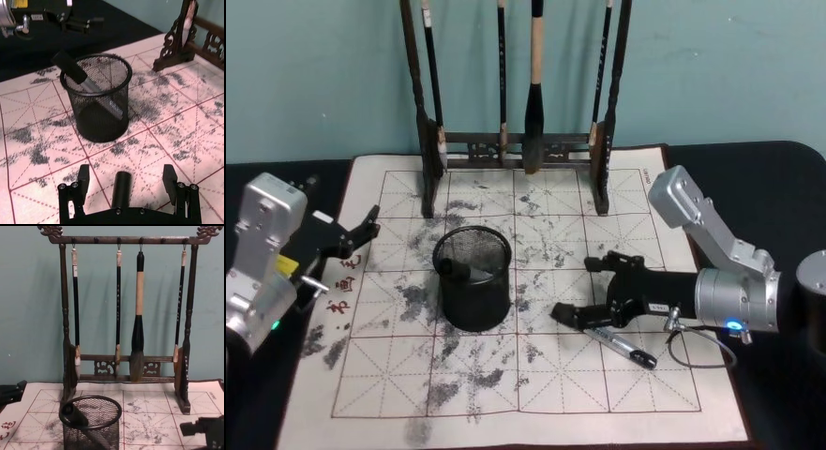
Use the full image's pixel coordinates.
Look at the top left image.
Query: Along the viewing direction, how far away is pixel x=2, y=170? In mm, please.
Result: 254
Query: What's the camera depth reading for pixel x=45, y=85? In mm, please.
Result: 379
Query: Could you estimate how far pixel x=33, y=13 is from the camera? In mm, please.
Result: 308
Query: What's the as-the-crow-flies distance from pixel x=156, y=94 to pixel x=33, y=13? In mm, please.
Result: 253
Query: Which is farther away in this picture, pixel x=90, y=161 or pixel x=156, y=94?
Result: pixel x=156, y=94
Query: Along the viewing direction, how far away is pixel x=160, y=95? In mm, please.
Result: 338
